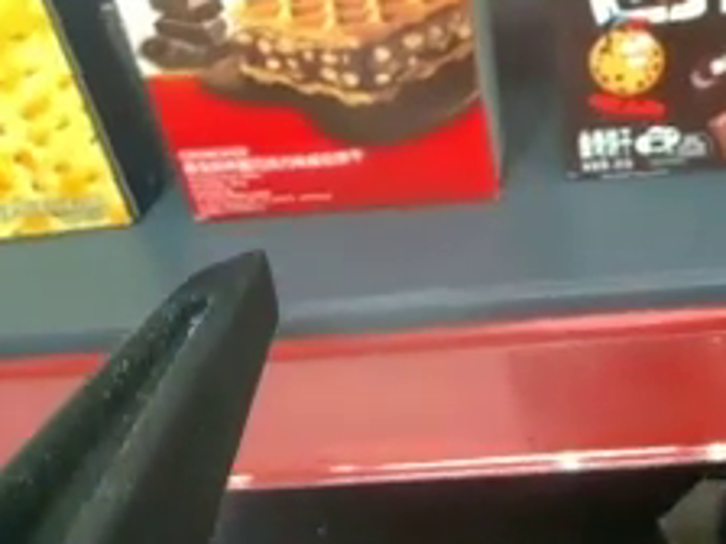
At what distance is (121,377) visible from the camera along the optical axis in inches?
4.22

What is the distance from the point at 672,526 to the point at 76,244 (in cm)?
33.9

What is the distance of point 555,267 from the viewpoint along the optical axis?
0.29 metres

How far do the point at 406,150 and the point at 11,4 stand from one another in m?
0.11

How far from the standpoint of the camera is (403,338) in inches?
11.19

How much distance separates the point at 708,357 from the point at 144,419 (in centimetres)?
19.6

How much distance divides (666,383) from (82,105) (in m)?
0.19

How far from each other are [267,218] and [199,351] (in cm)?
23.4

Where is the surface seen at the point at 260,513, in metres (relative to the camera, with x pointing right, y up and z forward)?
(-0.059, -0.150, 0.677)

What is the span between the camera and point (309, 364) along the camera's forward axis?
291 millimetres

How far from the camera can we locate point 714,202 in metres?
0.30

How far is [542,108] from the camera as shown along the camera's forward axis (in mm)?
371

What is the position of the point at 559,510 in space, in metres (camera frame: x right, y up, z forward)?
(0.120, -0.145, 0.635)

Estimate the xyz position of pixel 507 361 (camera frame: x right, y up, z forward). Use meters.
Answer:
(0.038, -0.023, 0.278)

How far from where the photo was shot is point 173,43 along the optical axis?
0.32 meters

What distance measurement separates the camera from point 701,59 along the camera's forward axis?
29.8cm

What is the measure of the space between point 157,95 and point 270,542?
0.40 meters

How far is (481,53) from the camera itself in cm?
30.6
